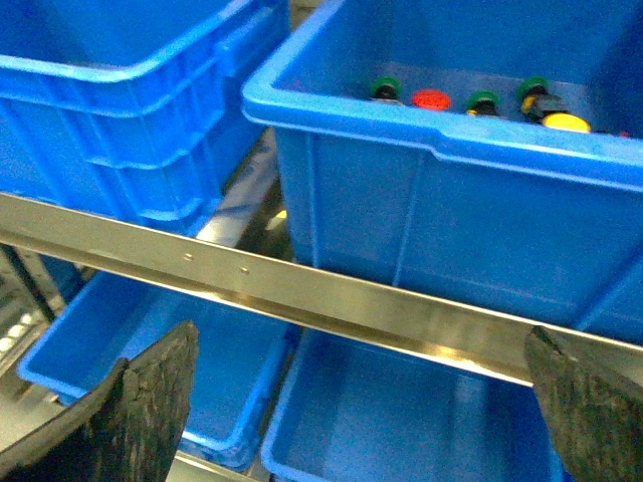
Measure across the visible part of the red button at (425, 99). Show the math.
Actual span ≈ 5.0 cm
Edges: (412, 99), (450, 99)
Span in pixels = 450 - 412 = 38 px
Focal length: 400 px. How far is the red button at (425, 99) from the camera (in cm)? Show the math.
Distance = focal length * actual span / span in pixels = 400 * 5.0 / 38 = 52.6 cm
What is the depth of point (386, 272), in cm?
31.4
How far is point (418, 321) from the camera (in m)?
0.295
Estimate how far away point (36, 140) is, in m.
0.331
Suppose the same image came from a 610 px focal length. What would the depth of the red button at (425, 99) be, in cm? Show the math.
Distance = focal length * actual span / span in pixels = 610 * 5.0 / 38 = 80.3 cm
